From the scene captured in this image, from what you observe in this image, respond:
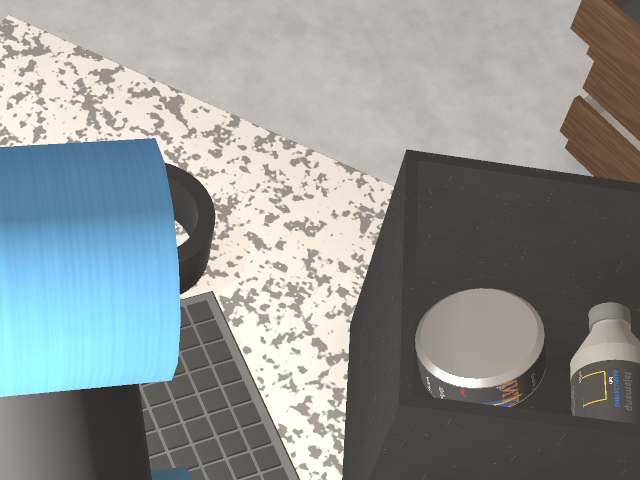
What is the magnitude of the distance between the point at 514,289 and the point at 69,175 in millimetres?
624

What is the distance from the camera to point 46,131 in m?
1.292

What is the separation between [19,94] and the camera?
131.1cm

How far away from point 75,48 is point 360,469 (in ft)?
1.631

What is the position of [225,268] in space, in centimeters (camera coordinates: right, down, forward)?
(-7.5, 2.3, 124.0)

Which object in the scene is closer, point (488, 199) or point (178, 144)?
point (488, 199)

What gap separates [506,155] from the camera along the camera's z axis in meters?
2.516

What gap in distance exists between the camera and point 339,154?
2.461 m

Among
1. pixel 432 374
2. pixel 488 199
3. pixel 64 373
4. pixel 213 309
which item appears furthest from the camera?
pixel 213 309

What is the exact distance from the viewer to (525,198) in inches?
42.31

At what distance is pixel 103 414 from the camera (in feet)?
2.096

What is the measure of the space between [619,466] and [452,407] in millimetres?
124

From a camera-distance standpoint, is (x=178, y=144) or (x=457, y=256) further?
(x=178, y=144)

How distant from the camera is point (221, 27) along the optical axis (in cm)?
258.1

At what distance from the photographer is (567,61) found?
8.734 ft

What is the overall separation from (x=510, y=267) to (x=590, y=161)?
1389 mm

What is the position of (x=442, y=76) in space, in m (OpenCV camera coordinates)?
(0.205, -0.273, 2.595)
